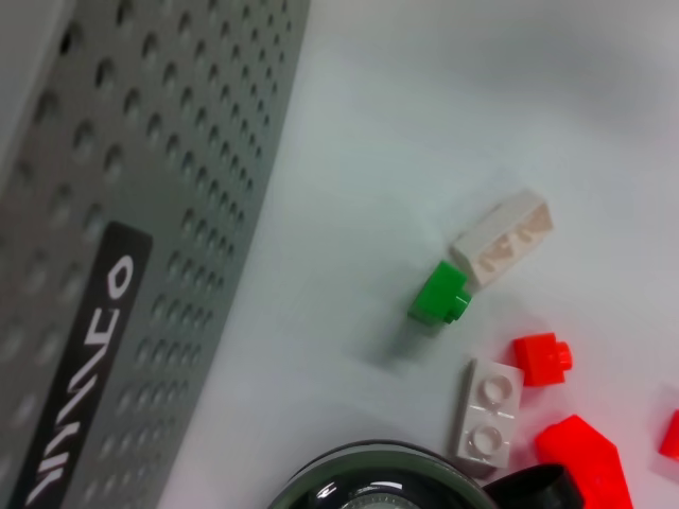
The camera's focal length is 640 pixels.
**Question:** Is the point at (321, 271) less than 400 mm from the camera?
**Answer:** yes

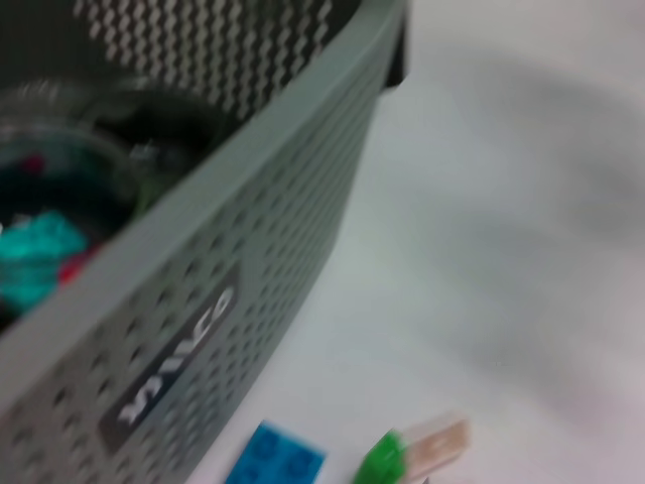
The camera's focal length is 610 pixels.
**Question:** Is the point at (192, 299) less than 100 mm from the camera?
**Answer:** no

